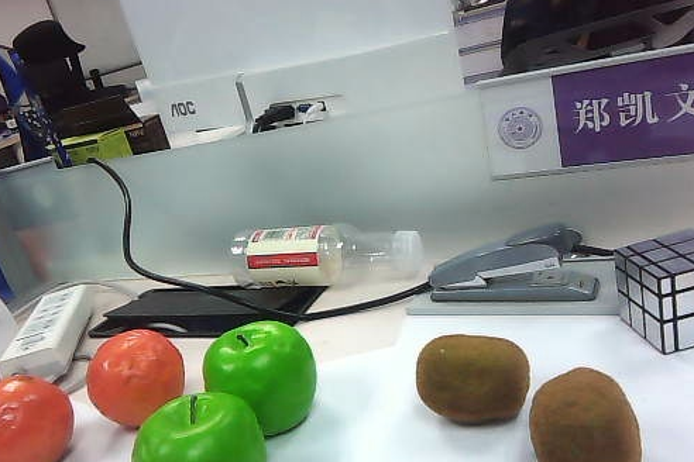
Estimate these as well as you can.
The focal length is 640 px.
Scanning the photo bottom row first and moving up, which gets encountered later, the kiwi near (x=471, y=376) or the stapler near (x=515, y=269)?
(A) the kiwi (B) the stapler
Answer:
(B)
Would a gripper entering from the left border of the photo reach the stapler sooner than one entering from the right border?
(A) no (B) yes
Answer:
(A)
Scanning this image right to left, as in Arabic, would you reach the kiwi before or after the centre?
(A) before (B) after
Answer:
(A)
